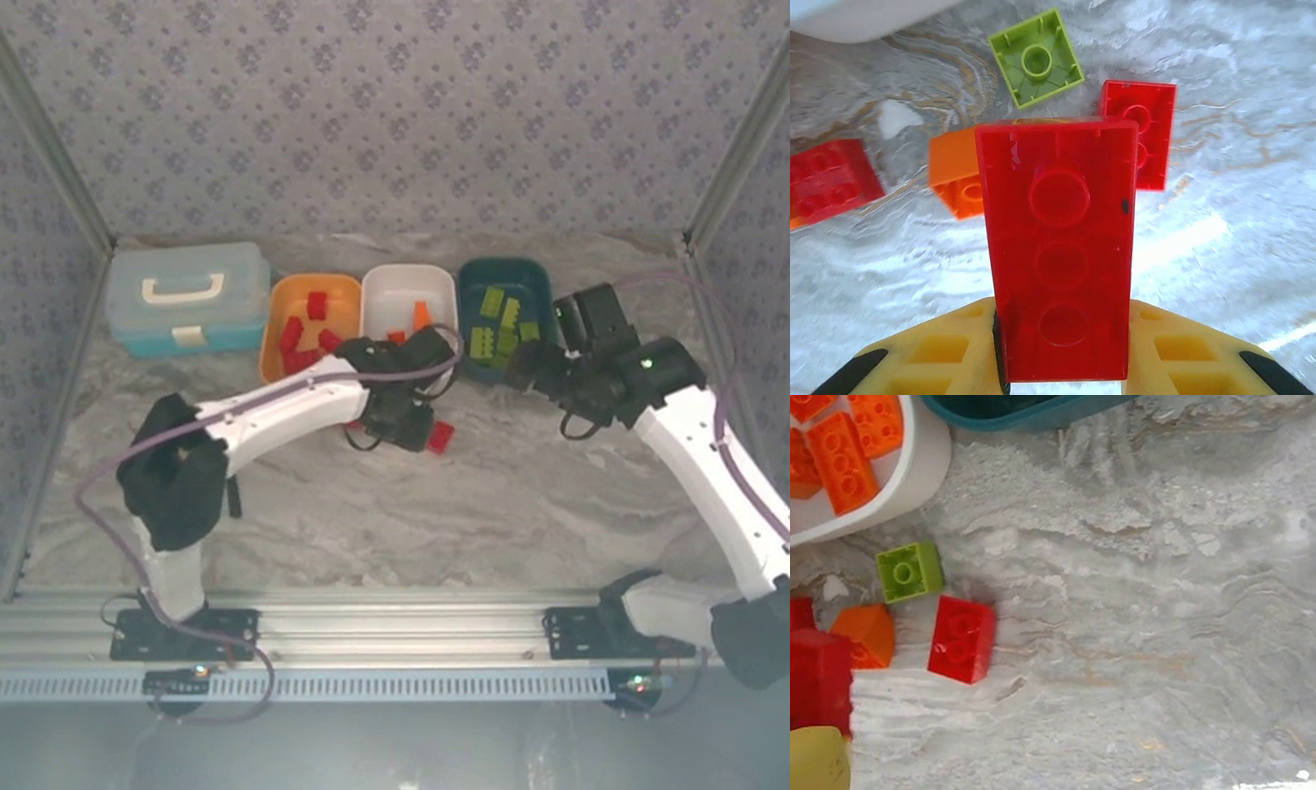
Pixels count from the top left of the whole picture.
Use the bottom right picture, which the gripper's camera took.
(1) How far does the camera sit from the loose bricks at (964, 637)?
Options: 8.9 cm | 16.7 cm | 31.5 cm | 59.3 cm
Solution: 31.5 cm
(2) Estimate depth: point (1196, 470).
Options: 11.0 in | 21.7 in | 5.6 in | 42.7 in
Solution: 11.0 in
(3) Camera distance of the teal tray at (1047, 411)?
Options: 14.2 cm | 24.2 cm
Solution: 24.2 cm
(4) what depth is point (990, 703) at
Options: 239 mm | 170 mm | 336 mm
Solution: 336 mm
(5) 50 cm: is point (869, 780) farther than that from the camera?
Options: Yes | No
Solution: No
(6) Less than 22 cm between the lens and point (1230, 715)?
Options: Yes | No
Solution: No
